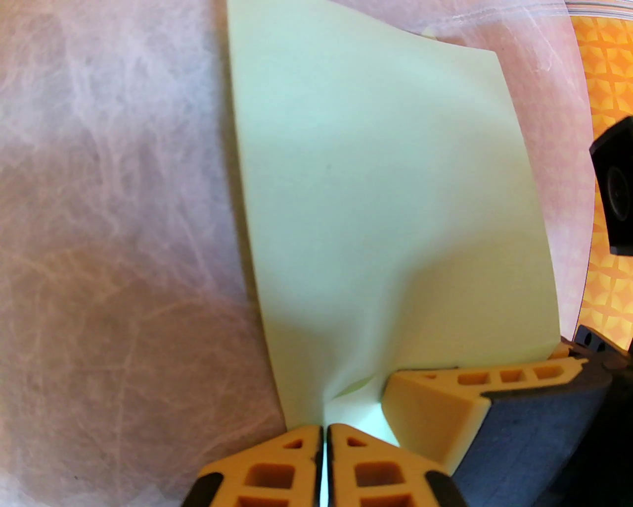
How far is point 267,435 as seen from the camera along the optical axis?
3.23 inches

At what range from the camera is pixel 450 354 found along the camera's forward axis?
0.101m

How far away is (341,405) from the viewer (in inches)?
3.63

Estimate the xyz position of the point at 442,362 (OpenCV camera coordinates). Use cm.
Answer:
(4.3, 3.2, 10.1)

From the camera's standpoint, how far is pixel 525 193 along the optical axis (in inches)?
4.24

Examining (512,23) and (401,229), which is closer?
(401,229)

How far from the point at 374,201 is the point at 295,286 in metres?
0.029

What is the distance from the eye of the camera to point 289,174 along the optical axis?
0.069 m

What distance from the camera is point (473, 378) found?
0.086 meters

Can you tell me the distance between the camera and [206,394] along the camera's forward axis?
0.069 m

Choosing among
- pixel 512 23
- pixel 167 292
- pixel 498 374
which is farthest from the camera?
pixel 512 23

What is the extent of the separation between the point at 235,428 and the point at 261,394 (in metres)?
0.012

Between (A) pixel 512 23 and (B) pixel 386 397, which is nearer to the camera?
(B) pixel 386 397

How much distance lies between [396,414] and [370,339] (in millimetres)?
26

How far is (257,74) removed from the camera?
0.060 metres

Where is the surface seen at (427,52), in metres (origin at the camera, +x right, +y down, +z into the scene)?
(0.037, -0.069, 0.086)

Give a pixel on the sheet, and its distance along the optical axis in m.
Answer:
[376, 197], 0.083 m

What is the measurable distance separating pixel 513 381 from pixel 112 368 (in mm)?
105
